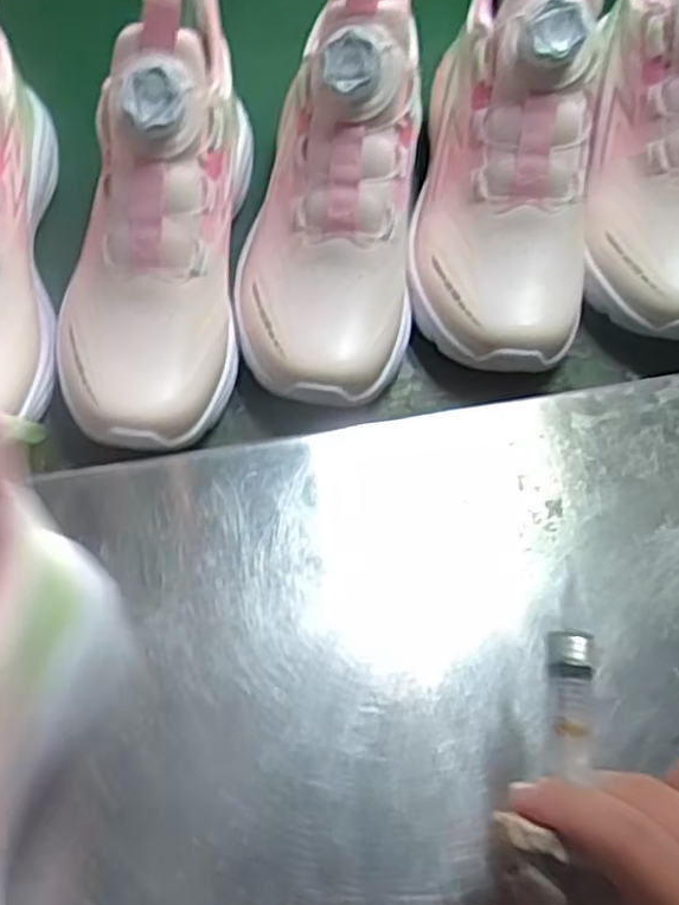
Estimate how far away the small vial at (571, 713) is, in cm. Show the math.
Edges: (570, 631), (570, 778)
True span ~ 5.2 cm
Apparent span = 778 - 631 = 147 px
Focal length ~ 810 px
Distance = focal length * true span / apparent span = 810 * 5.2 / 147 = 28.7 cm
